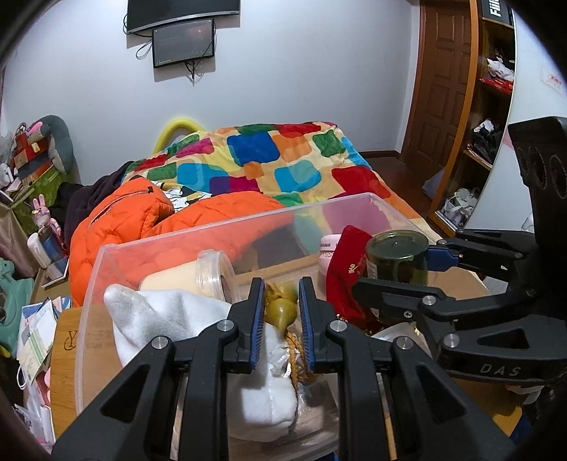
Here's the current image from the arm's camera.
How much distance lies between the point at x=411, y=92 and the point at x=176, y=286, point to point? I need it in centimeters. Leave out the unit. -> 246.9
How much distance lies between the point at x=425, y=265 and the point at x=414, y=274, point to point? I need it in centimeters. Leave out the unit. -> 1.3
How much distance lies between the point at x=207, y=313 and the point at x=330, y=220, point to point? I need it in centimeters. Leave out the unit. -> 14.3
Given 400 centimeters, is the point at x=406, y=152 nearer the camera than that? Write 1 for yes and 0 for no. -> 1
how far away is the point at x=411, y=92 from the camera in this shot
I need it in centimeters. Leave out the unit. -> 160.5
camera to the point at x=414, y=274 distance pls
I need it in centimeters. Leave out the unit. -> 11.2
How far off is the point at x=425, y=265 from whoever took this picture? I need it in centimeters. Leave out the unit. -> 11.5
